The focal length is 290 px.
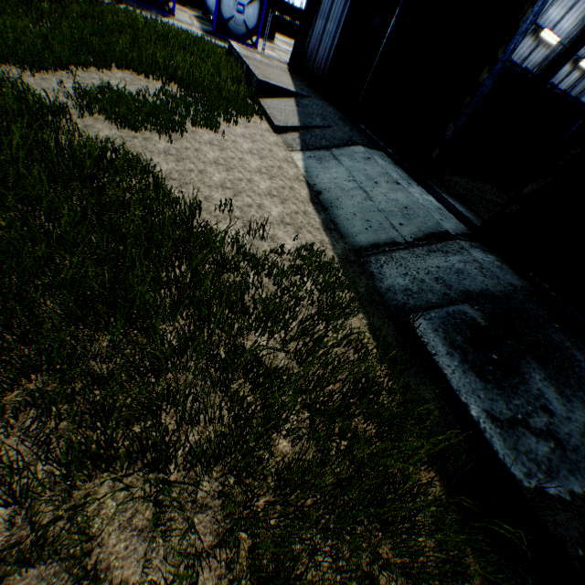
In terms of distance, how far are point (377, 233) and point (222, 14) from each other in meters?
20.8

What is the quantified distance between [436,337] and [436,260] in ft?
6.46

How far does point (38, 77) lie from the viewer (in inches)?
250

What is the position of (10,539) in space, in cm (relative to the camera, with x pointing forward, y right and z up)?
(180, -174, -152)

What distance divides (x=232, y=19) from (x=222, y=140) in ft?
56.5

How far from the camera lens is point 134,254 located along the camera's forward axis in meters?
3.42

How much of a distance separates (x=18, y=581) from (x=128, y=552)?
561 millimetres

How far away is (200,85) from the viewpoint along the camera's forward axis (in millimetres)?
9195

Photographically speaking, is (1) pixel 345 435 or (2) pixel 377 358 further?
(2) pixel 377 358

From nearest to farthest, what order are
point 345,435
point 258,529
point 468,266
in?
point 258,529 → point 345,435 → point 468,266

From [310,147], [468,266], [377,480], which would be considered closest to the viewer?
[377,480]

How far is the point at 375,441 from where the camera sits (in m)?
2.64

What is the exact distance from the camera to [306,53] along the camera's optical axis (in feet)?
47.8

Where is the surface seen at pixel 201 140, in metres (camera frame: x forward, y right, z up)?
(6.90, -2.15, 3.59)

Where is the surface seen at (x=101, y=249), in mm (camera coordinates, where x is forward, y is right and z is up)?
(3035, -1978, 451)

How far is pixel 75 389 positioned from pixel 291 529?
6.51 feet

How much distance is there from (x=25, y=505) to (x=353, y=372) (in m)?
2.89

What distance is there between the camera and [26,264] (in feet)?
9.06

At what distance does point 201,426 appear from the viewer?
261cm

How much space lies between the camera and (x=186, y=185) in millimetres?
5305

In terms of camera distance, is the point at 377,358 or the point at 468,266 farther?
the point at 468,266

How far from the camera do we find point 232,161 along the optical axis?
263 inches
